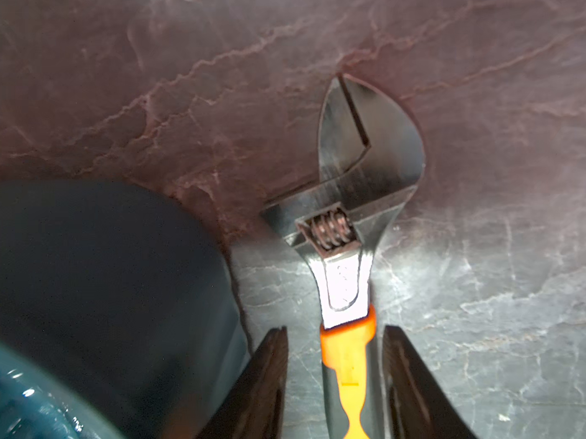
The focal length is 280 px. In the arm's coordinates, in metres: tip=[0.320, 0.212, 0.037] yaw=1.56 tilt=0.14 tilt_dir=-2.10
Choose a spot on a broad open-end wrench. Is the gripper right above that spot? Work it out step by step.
Broad open-end wrench: at (334, 218)
Going straight down, the gripper lands at: (337, 309)
Error right in the image ~ -0.001 m
Error up in the image ~ 0.039 m
Image right, in the arm's axes = (cos(yaw), sin(yaw)) = (cos(1.56), sin(1.56)) = (0.011, 1.000)
Image up, in the arm's axes = (-sin(yaw), cos(yaw)) = (-1.000, 0.011)
Move = error right * image right + error up * image up = -0.001 * (0.011, 1.000) + 0.039 * (-1.000, 0.011) = (-0.039, -0.001) m
Target = tip + move = (0.320, 0.212) + (-0.039, -0.001) = (0.281, 0.211) m
Distance to move = sqrt((-0.039)**2 + (-0.001)**2) = 0.039 m
Lined up (within 0.02 m)? 0.039 >= 0.02, so no
